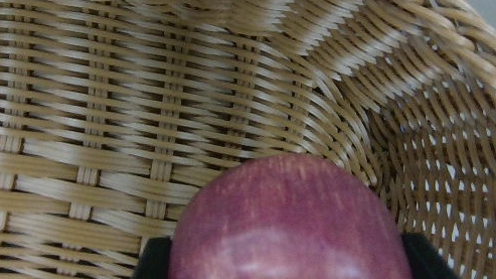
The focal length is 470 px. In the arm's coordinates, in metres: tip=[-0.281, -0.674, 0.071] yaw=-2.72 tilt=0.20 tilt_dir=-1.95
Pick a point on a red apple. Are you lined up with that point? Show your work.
Red apple: at (286, 242)
Going straight down, the gripper lands at: (284, 254)
Gap right in the picture ~ -0.004 m
Gap up in the picture ~ 0.009 m
Picture right, in the arm's axes = (cos(yaw), sin(yaw)) = (cos(-2.72), sin(-2.72)) = (-0.912, -0.409)
Picture up, in the arm's axes = (-sin(yaw), cos(yaw)) = (0.409, -0.912)
Move = gap right * picture right + gap up * picture up = -0.004 * (-0.912, -0.409) + 0.009 * (0.409, -0.912) = (0.007, -0.007) m
New position = tip + move = (-0.281, -0.674) + (0.007, -0.007) = (-0.274, -0.681) m
Distance to move = sqrt(0.007**2 + (-0.007)**2) = 0.010 m
Lined up (within 0.02 m)? 0.010 < 0.02, so yes
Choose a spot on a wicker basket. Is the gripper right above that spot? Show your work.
Wicker basket: at (143, 29)
Going straight down, the gripper lands at: (284, 254)
Gap right in the picture ~ -0.051 m
Gap up in the picture ~ 0.084 m
Picture right, in the arm's axes = (cos(yaw), sin(yaw)) = (cos(-2.72), sin(-2.72)) = (-0.912, -0.409)
Picture up, in the arm's axes = (-sin(yaw), cos(yaw)) = (0.409, -0.912)
Move = gap right * picture right + gap up * picture up = -0.051 * (-0.912, -0.409) + 0.084 * (0.409, -0.912) = (0.081, -0.056) m
New position = tip + move = (-0.281, -0.674) + (0.081, -0.056) = (-0.200, -0.730) m
Distance to move = sqrt(0.081**2 + (-0.056)**2) = 0.098 m
Lined up (within 0.02 m)? 0.098 >= 0.02, so no
